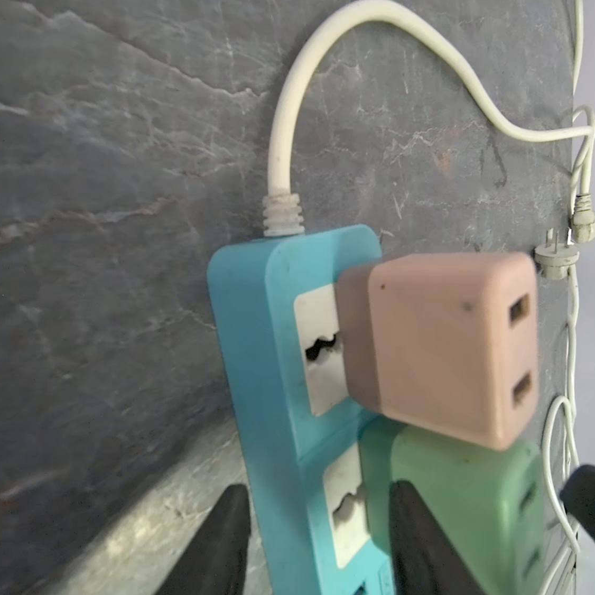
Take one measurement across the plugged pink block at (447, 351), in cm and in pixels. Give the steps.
True size: about 4.9 cm
Edge pixels: (344, 354), (537, 350)
Apparent size = sqrt((537 - 344)^2 + (354 - 350)^2) = 193 px
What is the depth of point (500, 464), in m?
0.088
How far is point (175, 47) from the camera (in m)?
0.101
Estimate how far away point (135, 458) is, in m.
0.098
